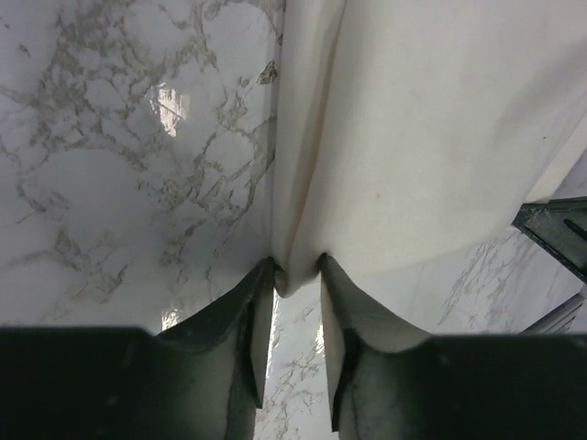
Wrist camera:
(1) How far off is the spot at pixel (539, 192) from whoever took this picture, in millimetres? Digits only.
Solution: 258
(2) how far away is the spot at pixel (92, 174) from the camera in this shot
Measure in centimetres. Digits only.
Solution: 9.9
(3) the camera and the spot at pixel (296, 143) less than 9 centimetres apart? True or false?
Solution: False
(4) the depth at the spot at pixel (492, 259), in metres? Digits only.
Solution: 0.302
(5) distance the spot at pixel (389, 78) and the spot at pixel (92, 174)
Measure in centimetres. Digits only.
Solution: 10.6
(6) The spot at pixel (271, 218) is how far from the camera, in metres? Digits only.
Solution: 0.143
